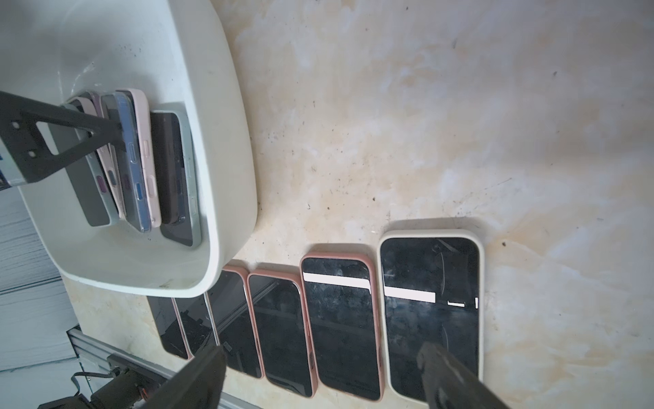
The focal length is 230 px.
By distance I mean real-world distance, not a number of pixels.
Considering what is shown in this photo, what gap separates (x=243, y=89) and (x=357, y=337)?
0.246m

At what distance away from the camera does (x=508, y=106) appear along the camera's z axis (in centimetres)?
14.2

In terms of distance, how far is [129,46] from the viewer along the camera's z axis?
0.268 metres

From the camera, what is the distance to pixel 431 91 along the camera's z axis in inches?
6.15

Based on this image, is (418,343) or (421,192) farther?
(418,343)

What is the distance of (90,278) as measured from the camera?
0.904 feet

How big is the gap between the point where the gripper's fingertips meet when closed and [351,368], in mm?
172

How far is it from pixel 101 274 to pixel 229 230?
227mm

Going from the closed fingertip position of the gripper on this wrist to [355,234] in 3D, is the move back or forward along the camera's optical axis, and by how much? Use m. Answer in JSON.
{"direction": "forward", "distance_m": 0.111}

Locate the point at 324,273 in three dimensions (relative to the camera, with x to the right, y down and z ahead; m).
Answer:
(0.001, 0.053, 0.217)

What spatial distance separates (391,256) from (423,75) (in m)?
0.126

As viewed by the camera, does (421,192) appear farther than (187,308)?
No

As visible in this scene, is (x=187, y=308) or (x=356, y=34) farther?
(x=187, y=308)

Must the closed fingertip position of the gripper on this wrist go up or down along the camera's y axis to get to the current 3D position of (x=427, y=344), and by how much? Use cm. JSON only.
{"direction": "down", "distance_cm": 5.3}

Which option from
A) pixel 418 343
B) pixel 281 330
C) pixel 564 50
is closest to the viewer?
pixel 564 50

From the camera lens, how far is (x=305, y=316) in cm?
24.1

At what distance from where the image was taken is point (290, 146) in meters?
0.209

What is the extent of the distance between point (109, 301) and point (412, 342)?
0.562 m

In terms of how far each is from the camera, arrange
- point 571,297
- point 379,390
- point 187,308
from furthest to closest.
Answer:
point 187,308 > point 379,390 > point 571,297

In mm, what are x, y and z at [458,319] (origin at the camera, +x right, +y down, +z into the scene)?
(106, 77, 179)

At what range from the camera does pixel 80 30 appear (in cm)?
25.6

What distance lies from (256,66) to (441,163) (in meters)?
0.174

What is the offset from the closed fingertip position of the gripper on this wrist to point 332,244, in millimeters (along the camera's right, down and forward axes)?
(8, -23, 123)

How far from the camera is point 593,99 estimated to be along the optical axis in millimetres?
126

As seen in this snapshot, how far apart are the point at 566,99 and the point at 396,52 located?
102 mm

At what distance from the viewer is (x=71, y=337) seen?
0.567 m

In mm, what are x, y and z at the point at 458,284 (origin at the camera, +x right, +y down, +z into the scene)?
(102, 50, 173)
